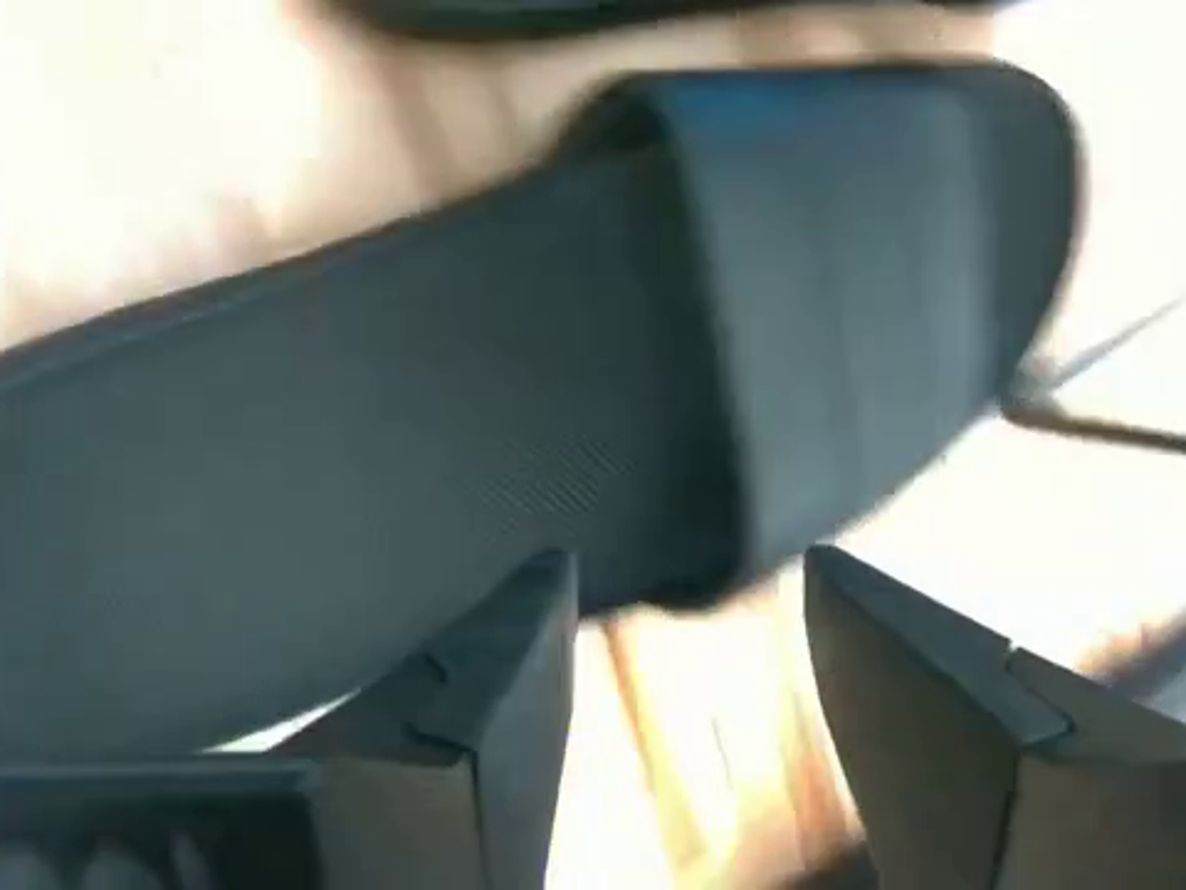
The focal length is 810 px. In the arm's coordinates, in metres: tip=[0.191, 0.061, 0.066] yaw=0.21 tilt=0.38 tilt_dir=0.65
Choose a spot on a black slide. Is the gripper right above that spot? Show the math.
Black slide: at (628, 367)
Going straight down, the gripper lands at: (575, 474)
Offset right in the picture ≈ 0.011 m
Offset up in the picture ≈ 0.023 m
Picture right, in the arm's axes = (cos(yaw), sin(yaw)) = (cos(0.21), sin(0.21)) = (0.978, 0.208)
Picture up, in the arm's axes = (-sin(yaw), cos(yaw)) = (-0.208, 0.978)
Move = offset right × picture right + offset up × picture up = 0.011 × (0.978, 0.208) + 0.023 × (-0.208, 0.978) = (0.006, 0.025) m
Goal = tip + move = (0.191, 0.061) + (0.006, 0.025) = (0.197, 0.086) m
Length of the move = √(0.006² + 0.025²) = 0.026 m
Lined up (within 0.02 m)? 0.026 ≥ 0.02, so no
